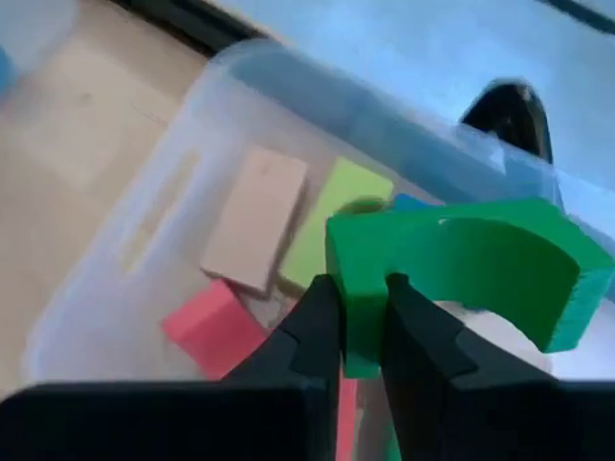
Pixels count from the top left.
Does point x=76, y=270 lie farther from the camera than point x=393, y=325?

Yes.

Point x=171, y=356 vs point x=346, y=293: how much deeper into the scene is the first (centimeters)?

10.3

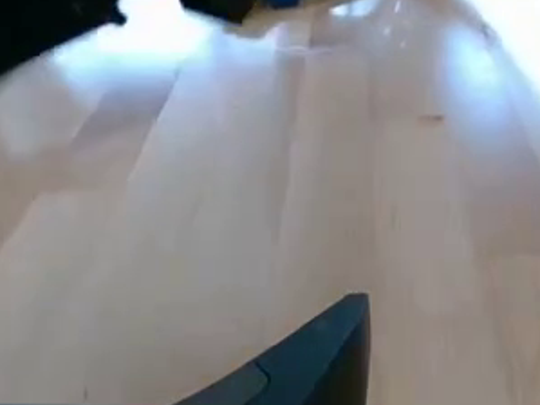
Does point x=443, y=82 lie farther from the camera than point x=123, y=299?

Yes.

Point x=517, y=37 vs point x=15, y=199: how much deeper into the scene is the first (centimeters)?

7.1

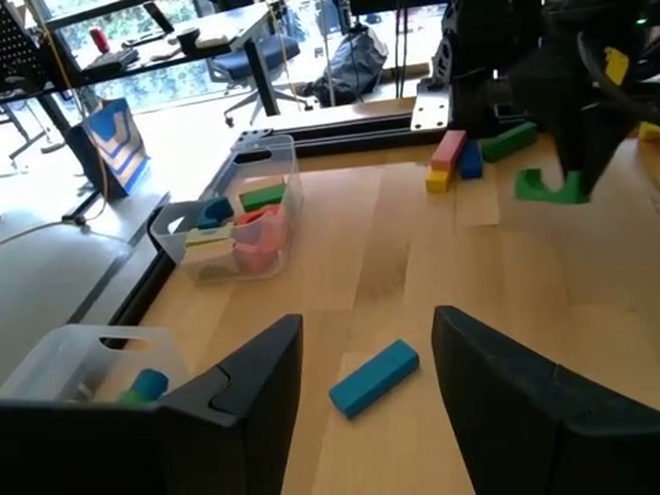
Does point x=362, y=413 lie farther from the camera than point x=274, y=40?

No.

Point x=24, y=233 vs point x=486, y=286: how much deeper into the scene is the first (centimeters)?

223.7

